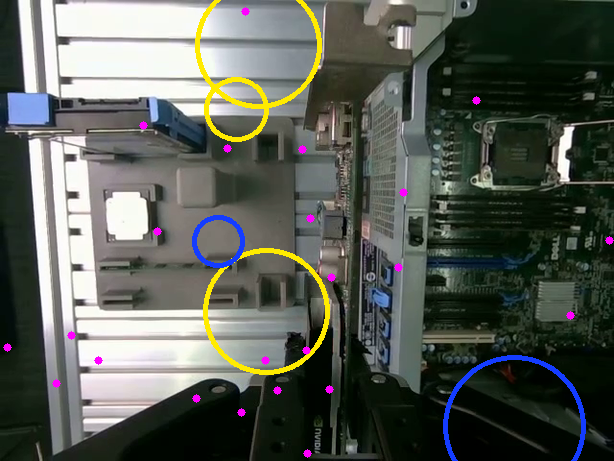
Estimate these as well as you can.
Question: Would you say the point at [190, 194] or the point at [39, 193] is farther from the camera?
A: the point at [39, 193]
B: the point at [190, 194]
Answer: A

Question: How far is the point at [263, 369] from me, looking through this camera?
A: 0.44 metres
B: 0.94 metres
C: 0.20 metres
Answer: A

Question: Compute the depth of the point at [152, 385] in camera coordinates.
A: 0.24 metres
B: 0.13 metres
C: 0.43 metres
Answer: C

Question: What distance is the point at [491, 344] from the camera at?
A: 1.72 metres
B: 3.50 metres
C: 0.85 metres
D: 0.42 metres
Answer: D

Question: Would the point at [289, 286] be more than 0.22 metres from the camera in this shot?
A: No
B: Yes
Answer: B

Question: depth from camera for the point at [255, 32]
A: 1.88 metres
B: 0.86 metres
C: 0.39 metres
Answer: C

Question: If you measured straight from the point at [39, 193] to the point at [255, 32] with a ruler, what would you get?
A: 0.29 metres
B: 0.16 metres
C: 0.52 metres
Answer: A

